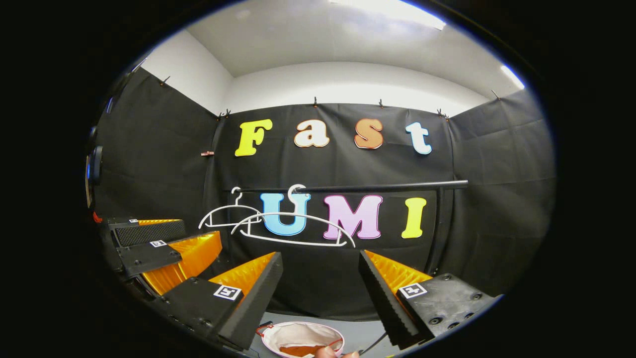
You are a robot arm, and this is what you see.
distance camera point (300, 134)
Answer: 40.5 inches
So how far is point (426, 128) from point (357, 150)?
Answer: 27.1 inches
What distance separates point (357, 240) from the camera?
Answer: 34.5 inches
Please compare point (357, 150) and point (253, 100) and say which is nearer to the camera.
Answer: point (357, 150)
How far into the scene is point (426, 128), counting from the camera?
Answer: 40.1 inches
